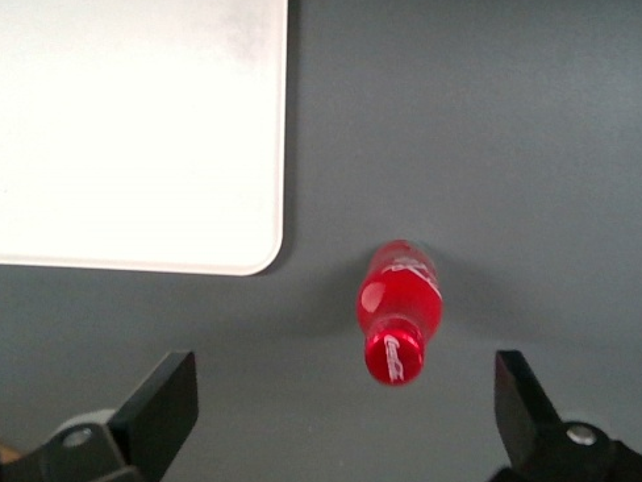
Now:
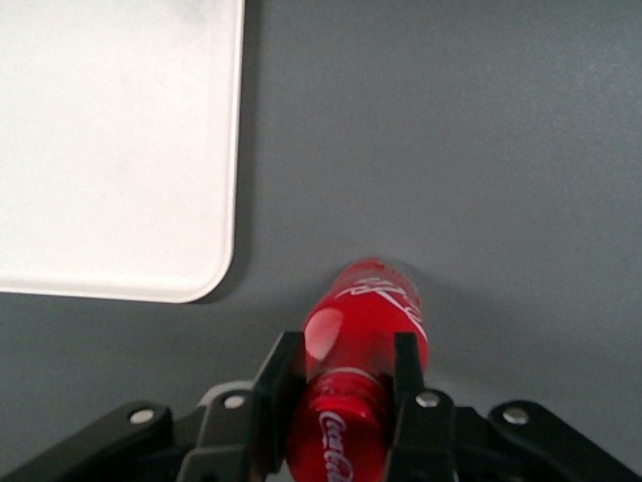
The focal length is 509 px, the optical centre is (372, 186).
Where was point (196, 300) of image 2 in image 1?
[255, 273]
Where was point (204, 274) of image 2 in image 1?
[261, 253]
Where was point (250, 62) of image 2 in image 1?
[291, 91]
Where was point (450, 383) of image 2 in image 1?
[447, 331]
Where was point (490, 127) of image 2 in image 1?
[475, 139]
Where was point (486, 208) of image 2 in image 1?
[473, 201]
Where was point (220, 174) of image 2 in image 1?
[270, 177]
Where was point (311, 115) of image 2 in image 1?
[339, 131]
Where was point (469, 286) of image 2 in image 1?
[460, 259]
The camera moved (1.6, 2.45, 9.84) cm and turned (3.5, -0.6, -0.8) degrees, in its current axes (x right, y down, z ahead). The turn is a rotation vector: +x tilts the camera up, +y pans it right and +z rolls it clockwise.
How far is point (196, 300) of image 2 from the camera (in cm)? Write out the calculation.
In image 1: (255, 273)
Lens distortion: small
With the camera's turn undone = (255, 273) rotated by (-3.5, 0.6, 0.8) degrees = (258, 303)
Disparity in x = 258 − 196 = 62 px
Pixels from centre = 258 − 372 = -114 px
Depth = (focal length × move right − pixels from centre × move ahead) ÷ disparity = (509 × 1.6 − (-114) × 9.84) ÷ 62 = (814.4 − (-1121.76)) ÷ 62 = 1936.16 ÷ 62 = 31.2 cm
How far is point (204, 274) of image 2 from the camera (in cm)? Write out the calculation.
In image 1: (261, 253)
Lens distortion: small
With the camera's turn undone = (261, 253) rotated by (-3.5, 0.6, 0.8) degrees = (264, 283)
Disparity in x = 264 − 204 = 60 px
Pixels from centre = 264 − 372 = -108 px
Depth = (focal length × move right − pixels from centre × move ahead) ÷ disparity = (509 × 1.6 − (-108) × 9.84) ÷ 60 = (814.4 − (-1062.72)) ÷ 60 = 1877.12 ÷ 60 = 31.3 cm
